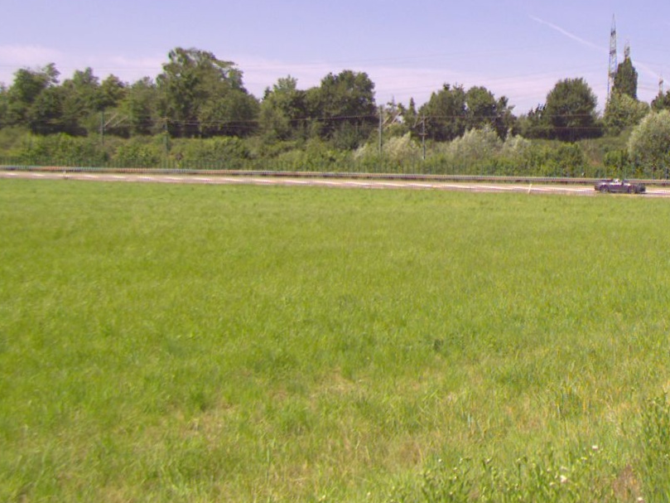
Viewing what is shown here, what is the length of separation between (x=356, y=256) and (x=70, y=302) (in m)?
8.39

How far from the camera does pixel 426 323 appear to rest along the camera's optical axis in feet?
42.3

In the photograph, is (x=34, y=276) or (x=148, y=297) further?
(x=34, y=276)

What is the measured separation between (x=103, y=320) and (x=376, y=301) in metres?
4.28

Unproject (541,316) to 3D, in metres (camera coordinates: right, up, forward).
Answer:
(3.34, -1.05, 13.09)

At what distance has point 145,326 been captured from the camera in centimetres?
1244

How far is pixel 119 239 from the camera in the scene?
25.8m

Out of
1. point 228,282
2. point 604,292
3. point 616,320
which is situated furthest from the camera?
point 228,282

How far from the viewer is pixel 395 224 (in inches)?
1286

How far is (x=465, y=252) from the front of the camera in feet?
74.6

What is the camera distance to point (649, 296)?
50.1 feet

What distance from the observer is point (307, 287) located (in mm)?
16508

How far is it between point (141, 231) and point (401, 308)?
14.9 meters

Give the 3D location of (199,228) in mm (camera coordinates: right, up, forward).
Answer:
(-4288, 766, 28211)

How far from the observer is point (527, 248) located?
23966 millimetres

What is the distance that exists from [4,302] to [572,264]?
12.1 meters

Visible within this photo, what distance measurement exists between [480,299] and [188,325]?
17.7 ft

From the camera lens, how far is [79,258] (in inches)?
829

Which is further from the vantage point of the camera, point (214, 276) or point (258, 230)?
point (258, 230)

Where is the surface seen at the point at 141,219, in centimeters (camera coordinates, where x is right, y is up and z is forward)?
(-707, 123, 3292)

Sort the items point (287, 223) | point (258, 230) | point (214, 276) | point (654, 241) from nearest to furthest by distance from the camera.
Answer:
point (214, 276), point (654, 241), point (258, 230), point (287, 223)

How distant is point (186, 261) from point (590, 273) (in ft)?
32.2

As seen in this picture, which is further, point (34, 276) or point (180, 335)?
point (34, 276)
